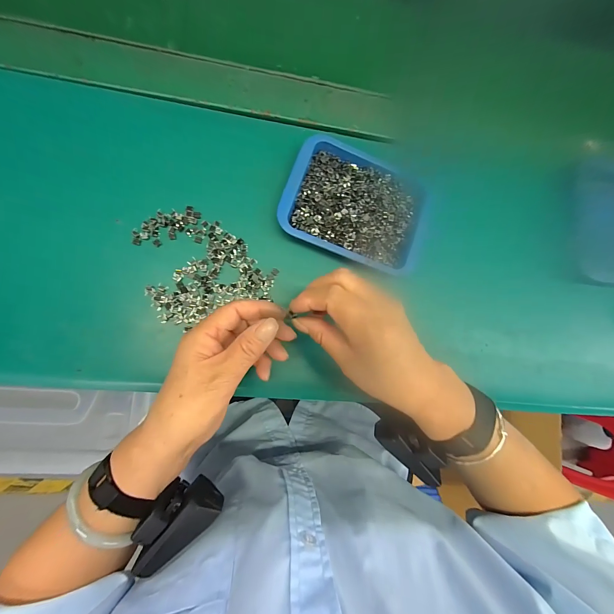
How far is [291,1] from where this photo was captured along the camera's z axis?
35.1 cm

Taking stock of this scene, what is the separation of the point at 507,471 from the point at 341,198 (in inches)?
11.55

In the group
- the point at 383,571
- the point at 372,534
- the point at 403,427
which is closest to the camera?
the point at 383,571

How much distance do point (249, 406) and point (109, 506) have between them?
0.277m

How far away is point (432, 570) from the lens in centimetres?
20.5

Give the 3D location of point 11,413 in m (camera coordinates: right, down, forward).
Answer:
(-0.808, 0.291, 0.795)

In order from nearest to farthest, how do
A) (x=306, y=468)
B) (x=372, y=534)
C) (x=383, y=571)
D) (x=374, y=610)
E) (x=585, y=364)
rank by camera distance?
1. (x=374, y=610)
2. (x=383, y=571)
3. (x=372, y=534)
4. (x=306, y=468)
5. (x=585, y=364)

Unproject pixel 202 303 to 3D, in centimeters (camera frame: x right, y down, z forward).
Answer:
(-10.5, -0.3, 29.2)

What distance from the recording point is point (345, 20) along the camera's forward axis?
1.178ft

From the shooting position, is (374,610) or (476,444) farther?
(476,444)

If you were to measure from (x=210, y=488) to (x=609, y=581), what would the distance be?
0.929ft

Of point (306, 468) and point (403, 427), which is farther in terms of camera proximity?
point (306, 468)

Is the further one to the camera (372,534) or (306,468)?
(306,468)

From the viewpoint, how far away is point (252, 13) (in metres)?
0.349

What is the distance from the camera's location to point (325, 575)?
0.189 m

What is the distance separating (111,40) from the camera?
12.00 inches

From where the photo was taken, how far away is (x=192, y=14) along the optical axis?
0.333 m

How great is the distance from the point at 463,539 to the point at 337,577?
11.1 centimetres

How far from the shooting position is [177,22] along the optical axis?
329mm

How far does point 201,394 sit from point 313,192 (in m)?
0.226

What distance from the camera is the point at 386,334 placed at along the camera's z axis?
7.73 inches

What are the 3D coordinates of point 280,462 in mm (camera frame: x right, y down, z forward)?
(-30, 176, 328)

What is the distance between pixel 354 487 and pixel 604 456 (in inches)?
57.16
